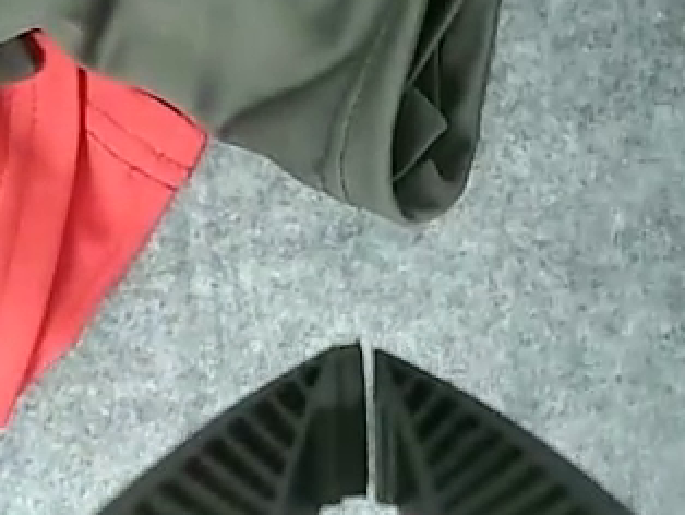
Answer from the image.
Looking at this photo, is the spot at pixel 343,457 or the spot at pixel 315,57 farther from where the picture was taken?
The spot at pixel 315,57 lies farther out.
Please compute the straight-line distance between the spot at pixel 317,81 and the spot at pixel 505,350. Give it in metres.
About 0.084 metres, straight-line.
I want to know how far the spot at pixel 241,367 is from the camera. Give it in metres.
Estimated at 0.260 metres.
